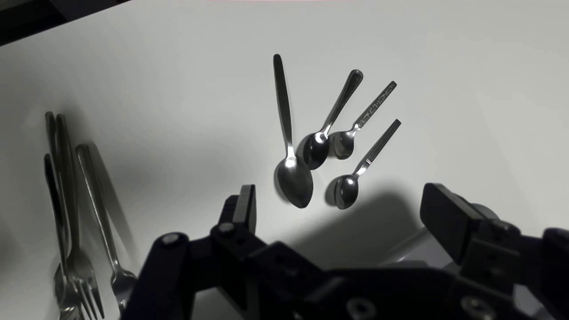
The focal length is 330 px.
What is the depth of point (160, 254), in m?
0.10
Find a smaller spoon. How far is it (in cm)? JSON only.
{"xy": [314, 148], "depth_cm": 34.0}
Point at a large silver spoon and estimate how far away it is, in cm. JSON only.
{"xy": [293, 172], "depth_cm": 33.7}
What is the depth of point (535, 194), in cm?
40.9
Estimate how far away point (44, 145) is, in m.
0.30
